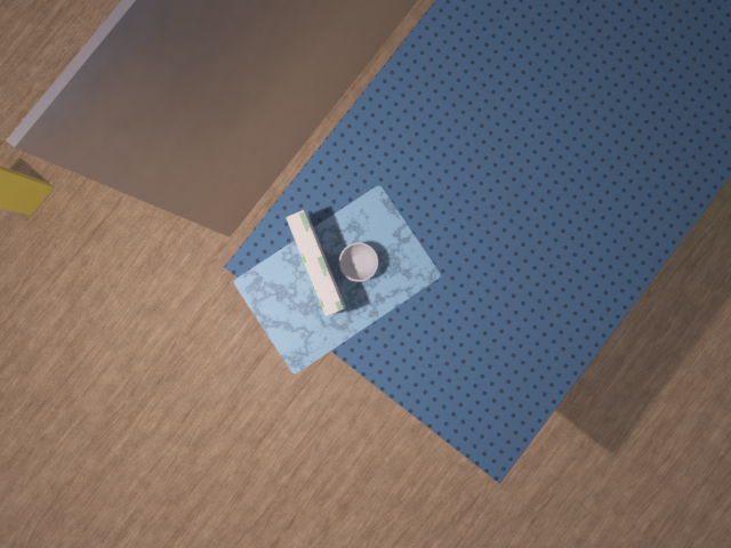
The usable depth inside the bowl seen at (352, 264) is 4.6 centimetres.
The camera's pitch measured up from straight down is 3 degrees.
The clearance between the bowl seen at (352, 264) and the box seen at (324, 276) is 2.5 centimetres.
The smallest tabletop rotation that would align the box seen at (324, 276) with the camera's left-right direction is 68 degrees.
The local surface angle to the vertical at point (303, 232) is 90 degrees.
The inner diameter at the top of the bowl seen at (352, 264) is 8.6 centimetres.
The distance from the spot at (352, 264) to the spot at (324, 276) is 12.3 centimetres.
